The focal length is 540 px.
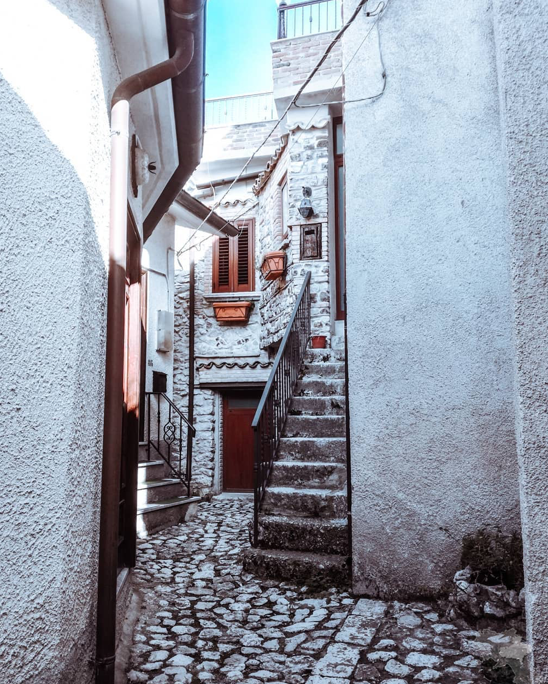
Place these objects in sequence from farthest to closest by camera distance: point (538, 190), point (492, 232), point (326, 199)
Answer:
point (326, 199) > point (492, 232) > point (538, 190)

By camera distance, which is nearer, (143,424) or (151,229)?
(151,229)

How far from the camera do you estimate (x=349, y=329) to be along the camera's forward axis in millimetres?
4044

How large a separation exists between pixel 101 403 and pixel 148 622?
167 centimetres

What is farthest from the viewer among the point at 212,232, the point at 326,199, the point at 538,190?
the point at 212,232

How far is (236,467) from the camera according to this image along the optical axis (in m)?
9.92

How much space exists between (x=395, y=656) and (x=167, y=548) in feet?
9.93

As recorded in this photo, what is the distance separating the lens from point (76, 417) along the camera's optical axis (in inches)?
82.5

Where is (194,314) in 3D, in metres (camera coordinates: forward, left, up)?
(10.13, 1.51, 0.53)

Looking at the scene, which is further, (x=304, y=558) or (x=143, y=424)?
(x=143, y=424)

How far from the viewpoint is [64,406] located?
6.62 ft

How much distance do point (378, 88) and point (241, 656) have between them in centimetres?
405

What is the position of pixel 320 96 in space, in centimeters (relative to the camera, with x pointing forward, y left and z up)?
(794, -69, 362)

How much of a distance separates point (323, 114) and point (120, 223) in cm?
632

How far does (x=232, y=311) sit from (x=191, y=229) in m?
1.78

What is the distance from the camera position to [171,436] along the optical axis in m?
9.12

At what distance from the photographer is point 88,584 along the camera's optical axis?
2.24 meters

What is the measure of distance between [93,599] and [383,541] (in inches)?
83.3

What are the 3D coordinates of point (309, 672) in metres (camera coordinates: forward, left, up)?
(2.63, -0.18, -1.63)

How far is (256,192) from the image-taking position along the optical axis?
1022 cm

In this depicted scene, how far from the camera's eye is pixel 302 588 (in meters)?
3.99

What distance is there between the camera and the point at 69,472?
202 centimetres
